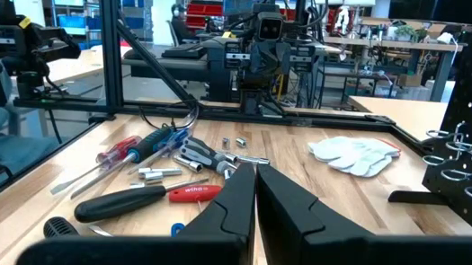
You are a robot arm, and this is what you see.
If the black screwdriver handle near <110, 206> were pushed sideways until it fit snugly against the red handle near <193, 193>, which way would it travel in the photo, right or left?
Answer: Right.
If the black screwdriver handle near <110, 206> and the red handle near <193, 193> were packed in a box in reverse order from how the photo shows them, which side would the black screwdriver handle near <110, 206> be on, right or left?
Answer: Right.
